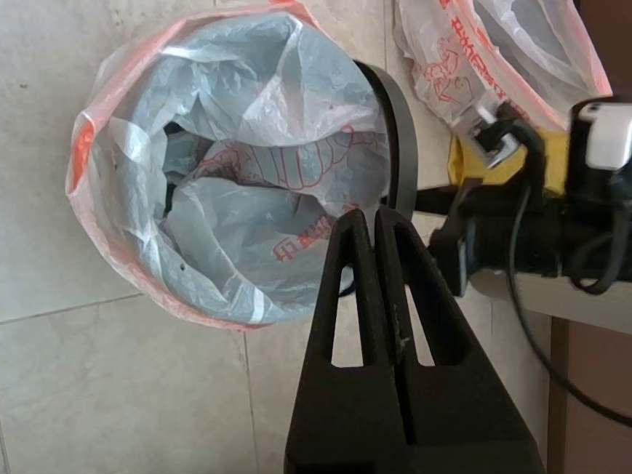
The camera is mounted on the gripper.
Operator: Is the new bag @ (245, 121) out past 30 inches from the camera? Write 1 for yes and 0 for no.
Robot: 0
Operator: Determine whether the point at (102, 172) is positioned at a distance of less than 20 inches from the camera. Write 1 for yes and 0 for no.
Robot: 1
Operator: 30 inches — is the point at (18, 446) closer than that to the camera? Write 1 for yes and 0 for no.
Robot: 1
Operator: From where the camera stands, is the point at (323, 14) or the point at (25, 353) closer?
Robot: The point at (25, 353)
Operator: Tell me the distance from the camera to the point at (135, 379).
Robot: Approximately 24.2 inches
